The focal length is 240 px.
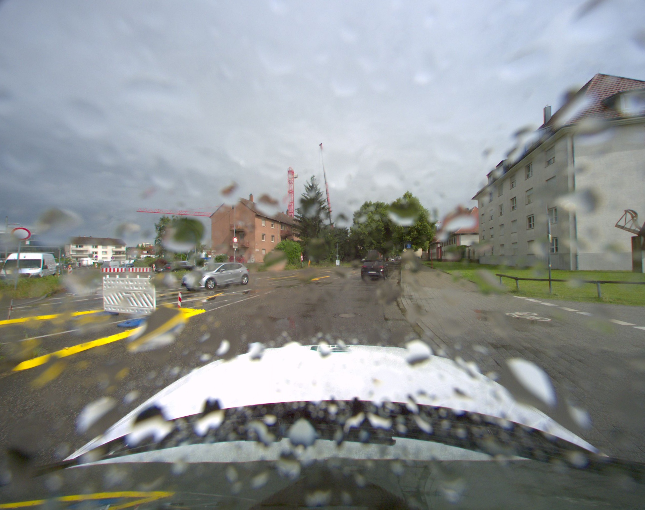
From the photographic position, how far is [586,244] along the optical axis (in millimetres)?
19335

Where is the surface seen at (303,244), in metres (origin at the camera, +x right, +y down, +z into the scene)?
(-4.88, -1.77, 49.62)

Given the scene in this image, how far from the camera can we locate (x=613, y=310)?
6704mm

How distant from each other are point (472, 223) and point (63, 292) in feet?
224

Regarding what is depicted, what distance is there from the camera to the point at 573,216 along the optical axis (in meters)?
19.6

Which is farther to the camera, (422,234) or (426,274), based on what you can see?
(422,234)

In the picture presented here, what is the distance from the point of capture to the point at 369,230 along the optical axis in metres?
58.5

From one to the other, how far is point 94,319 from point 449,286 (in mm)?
14468

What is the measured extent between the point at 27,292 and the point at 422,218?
3535 centimetres

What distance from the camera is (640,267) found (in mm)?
16099

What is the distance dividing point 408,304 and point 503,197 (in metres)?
33.3

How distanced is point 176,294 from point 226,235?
3887cm

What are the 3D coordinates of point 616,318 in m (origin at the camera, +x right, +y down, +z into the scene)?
(6.91, 1.52, 5.77)

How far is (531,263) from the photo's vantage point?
25600 millimetres

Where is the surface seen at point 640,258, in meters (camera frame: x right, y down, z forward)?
(20.79, 0.35, 16.03)

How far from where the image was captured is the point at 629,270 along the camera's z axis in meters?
18.0

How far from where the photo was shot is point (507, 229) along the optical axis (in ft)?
103

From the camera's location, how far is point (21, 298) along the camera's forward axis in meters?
10.3

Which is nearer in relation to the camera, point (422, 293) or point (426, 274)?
point (422, 293)

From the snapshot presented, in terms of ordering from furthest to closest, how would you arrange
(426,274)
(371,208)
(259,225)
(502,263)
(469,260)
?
(371,208)
(469,260)
(259,225)
(502,263)
(426,274)

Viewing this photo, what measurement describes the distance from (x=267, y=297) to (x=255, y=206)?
4096cm

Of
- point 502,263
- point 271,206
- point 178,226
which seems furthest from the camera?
point 178,226
